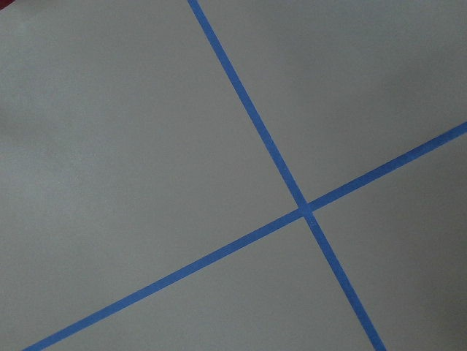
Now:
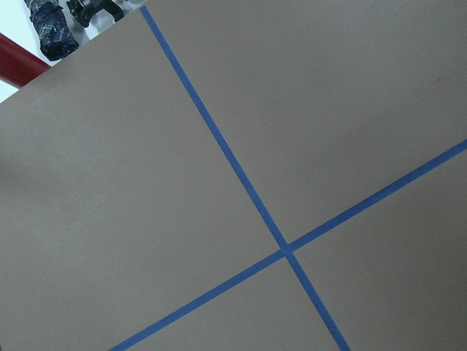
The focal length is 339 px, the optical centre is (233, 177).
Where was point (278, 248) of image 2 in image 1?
[296, 207]
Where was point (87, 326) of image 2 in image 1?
[75, 284]
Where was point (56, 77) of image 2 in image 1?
[42, 0]
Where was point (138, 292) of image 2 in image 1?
[134, 249]
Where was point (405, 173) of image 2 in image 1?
[443, 131]
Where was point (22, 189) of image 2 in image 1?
[1, 128]
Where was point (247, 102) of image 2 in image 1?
[269, 40]
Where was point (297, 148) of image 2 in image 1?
[324, 96]
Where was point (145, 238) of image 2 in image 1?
[145, 190]
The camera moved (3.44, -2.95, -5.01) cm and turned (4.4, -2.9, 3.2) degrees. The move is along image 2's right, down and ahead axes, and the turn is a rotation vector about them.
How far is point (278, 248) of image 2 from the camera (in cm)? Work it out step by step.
Same point in image 1: (296, 207)
Lens distortion: small
Corrected for the turn = (296, 207) rotated by (-4.4, 2.9, -3.2) degrees = (317, 230)
Shift in x = 317 - 278 = 39 px
Pixels from centre = 317 - 233 = 84 px
Depth = (focal length * move right - pixels from centre * move ahead) / shift = (339 * 3.44 - 84 * (-5.01)) / 39 = (1166.16 - (-420.84)) / 39 = 1587 / 39 = 40.7 cm
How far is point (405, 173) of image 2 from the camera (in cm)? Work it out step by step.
Same point in image 1: (443, 131)
Lens distortion: small
Corrected for the turn = (443, 131) rotated by (-4.4, 2.9, -3.2) degrees = (463, 144)
Shift in x = 463 - 405 = 58 px
Pixels from centre = 463 - 233 = 230 px
Depth = (focal length * move right - pixels from centre * move ahead) / shift = (339 * 3.44 - 230 * (-5.01)) / 58 = (1166.16 - (-1152.3)) / 58 = 2318.46 / 58 = 40.0 cm
